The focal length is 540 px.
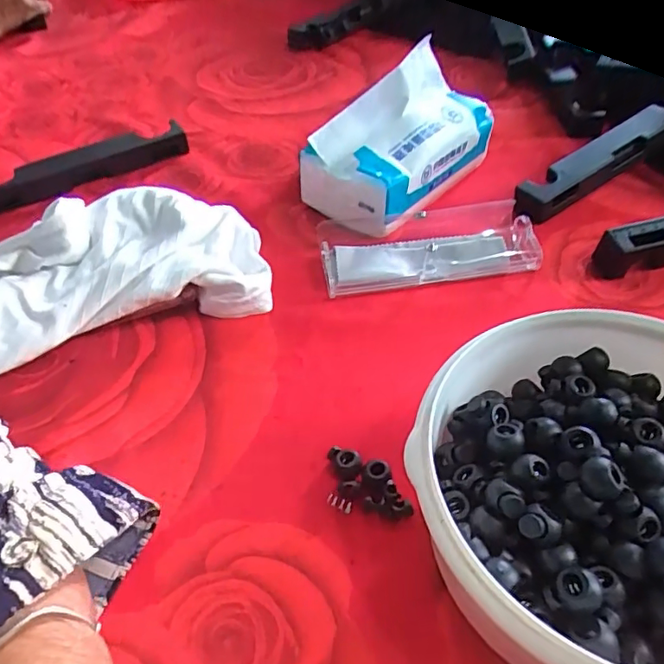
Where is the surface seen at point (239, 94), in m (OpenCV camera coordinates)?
(-0.104, -0.267, 0.611)

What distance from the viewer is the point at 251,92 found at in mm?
612

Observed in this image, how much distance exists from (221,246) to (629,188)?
34.5 centimetres

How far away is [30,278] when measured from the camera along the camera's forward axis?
35.9 cm

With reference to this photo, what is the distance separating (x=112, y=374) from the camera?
349mm

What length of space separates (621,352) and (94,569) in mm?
278

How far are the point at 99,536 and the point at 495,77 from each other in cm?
56.5

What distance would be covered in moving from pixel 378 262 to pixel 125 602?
0.262 meters

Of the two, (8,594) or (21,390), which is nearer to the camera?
(8,594)

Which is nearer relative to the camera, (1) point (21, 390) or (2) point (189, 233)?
(1) point (21, 390)

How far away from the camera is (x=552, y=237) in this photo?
0.406m

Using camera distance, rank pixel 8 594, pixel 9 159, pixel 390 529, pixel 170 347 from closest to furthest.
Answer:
pixel 8 594 → pixel 390 529 → pixel 170 347 → pixel 9 159

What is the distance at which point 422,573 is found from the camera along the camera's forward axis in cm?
25.2

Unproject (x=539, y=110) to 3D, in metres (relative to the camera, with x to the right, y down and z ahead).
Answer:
(0.206, -0.221, 0.541)

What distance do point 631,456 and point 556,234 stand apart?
9.05 inches

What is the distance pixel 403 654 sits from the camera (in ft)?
0.755

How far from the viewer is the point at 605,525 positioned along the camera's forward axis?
0.689 feet

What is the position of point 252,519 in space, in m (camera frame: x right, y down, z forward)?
(-0.041, 0.096, 0.279)

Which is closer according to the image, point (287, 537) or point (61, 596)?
point (61, 596)

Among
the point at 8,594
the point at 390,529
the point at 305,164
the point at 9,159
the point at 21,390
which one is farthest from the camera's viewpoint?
the point at 9,159

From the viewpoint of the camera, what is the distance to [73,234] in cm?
36.8

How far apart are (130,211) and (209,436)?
0.179 meters

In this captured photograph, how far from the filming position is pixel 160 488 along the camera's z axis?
0.293m
